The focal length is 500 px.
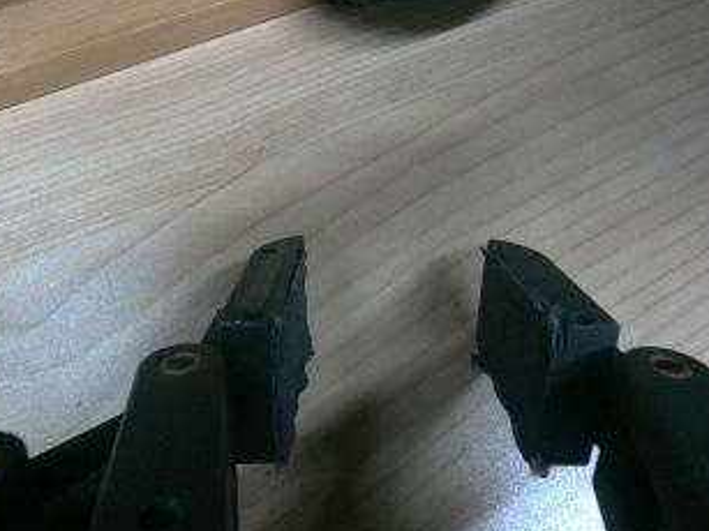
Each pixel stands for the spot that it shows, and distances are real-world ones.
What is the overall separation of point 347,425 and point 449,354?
27mm

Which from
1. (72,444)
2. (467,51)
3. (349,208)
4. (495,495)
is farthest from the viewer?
(467,51)

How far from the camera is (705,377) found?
0.065m

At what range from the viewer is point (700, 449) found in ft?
0.174

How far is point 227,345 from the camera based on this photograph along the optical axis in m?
0.072

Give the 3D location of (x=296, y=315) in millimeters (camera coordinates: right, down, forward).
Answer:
(-10, 8, 85)

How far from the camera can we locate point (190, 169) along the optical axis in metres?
0.123

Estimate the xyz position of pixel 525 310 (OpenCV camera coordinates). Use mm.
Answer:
(26, 7, 78)

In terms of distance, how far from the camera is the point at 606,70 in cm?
14.4

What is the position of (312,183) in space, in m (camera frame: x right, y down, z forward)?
(-0.010, -0.020, 0.124)

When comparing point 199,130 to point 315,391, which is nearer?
point 315,391

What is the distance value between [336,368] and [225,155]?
0.059 meters

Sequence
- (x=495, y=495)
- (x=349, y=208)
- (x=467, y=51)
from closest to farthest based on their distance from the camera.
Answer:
1. (x=495, y=495)
2. (x=349, y=208)
3. (x=467, y=51)

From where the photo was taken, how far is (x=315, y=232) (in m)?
0.119

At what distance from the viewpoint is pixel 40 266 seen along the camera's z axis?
11.1 centimetres

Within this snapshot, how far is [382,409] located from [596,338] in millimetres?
50

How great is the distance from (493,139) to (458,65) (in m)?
0.025

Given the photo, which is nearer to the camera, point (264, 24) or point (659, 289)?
point (659, 289)

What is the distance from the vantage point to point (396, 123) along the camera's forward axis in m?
0.132

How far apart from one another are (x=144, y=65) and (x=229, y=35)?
0.081 feet

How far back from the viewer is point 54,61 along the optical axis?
0.396 ft

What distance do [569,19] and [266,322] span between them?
138 millimetres

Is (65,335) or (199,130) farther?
(199,130)
